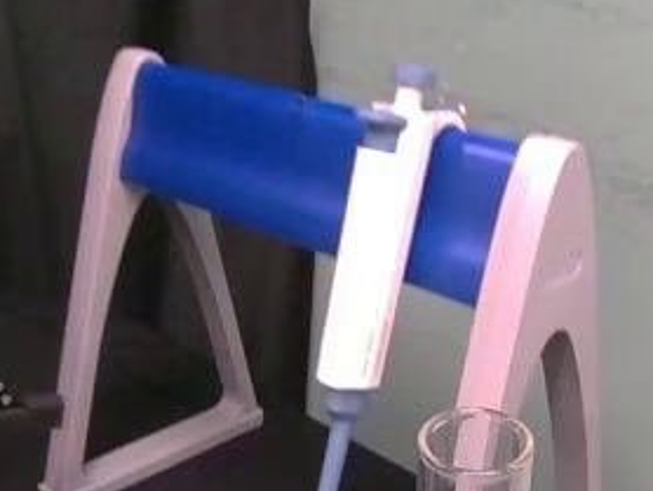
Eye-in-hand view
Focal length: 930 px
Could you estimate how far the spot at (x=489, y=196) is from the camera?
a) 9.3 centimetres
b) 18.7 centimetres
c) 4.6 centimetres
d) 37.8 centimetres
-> d) 37.8 centimetres
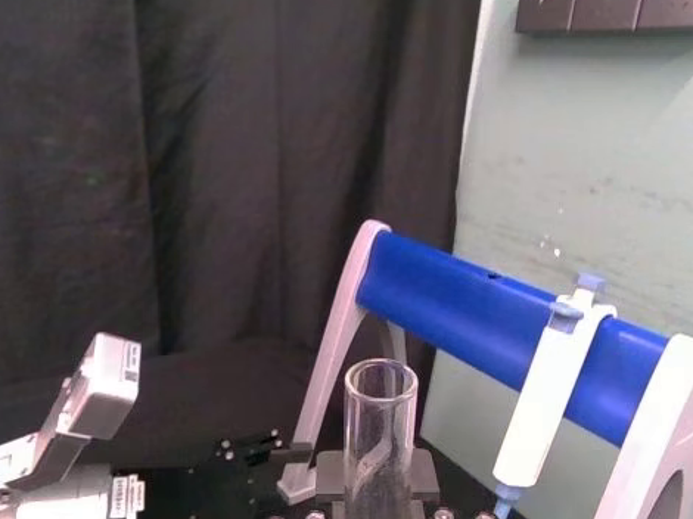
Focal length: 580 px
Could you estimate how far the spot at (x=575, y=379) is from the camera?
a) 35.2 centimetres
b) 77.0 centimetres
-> a) 35.2 centimetres
